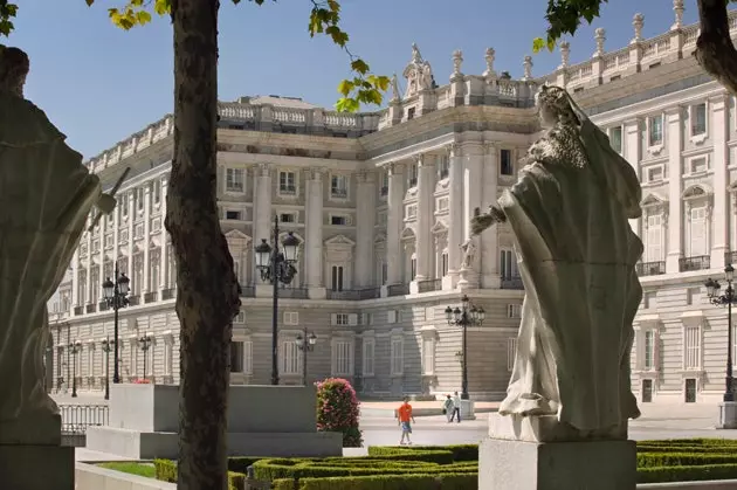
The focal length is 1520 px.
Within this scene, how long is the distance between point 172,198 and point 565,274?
3.29 meters

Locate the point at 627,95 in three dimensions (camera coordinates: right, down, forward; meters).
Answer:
(10.05, -5.81, 58.84)

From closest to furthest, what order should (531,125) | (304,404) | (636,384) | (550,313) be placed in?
(550,313)
(304,404)
(636,384)
(531,125)

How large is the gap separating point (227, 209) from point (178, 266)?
70.3 metres

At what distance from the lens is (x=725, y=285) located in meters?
50.4

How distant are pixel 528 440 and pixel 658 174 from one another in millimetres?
48467

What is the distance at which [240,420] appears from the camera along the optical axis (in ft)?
64.8

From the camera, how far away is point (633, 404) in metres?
10.2

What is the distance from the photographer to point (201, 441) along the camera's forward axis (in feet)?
23.5

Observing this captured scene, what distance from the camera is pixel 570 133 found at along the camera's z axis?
1003 centimetres

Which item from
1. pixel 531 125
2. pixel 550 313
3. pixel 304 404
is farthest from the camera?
pixel 531 125

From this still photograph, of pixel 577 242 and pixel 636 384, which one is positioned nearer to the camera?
pixel 577 242

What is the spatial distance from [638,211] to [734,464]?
5.22m

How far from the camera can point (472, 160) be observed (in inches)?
2675

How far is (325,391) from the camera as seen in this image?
2378cm

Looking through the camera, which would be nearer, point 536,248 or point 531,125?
point 536,248

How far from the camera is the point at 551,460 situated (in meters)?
9.52

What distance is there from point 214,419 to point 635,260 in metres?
3.96

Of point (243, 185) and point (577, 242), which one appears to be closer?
point (577, 242)

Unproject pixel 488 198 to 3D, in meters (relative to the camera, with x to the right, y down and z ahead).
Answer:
(5.37, -2.09, 67.94)

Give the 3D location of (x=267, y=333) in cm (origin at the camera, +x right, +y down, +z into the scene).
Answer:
(-506, 445, 7588)

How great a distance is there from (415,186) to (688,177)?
66.4 ft

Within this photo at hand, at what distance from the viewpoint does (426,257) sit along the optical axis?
71.4 metres
